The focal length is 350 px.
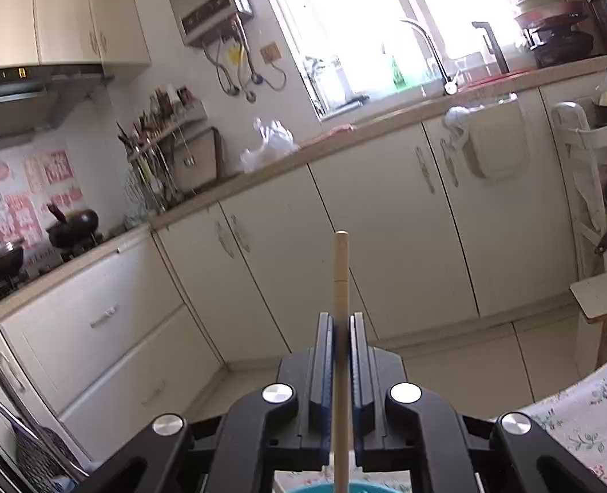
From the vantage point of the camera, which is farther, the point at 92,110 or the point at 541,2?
the point at 92,110

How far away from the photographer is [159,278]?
1.382 metres

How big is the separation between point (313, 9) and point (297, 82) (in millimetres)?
385

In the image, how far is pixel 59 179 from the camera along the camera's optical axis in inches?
59.93

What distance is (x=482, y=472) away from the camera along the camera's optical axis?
6.0 cm

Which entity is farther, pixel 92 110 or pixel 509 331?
pixel 92 110

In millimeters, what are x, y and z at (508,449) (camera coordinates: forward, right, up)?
(53, 40, -41)

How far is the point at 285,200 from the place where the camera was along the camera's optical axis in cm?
115.5

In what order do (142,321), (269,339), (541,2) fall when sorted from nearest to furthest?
1. (541,2)
2. (142,321)
3. (269,339)

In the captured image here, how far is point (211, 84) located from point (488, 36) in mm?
1341

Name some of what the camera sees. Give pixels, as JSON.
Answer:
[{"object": "chopstick", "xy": [341, 269]}]

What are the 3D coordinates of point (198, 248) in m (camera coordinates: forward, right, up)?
(1.354, -0.416, -0.009)

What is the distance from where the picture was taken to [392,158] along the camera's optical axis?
98.6 cm

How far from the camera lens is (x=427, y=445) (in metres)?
0.059

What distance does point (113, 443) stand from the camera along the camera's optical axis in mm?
934

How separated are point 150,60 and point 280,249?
145.0 cm

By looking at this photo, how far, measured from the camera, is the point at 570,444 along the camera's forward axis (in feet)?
0.762

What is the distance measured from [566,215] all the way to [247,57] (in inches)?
60.26
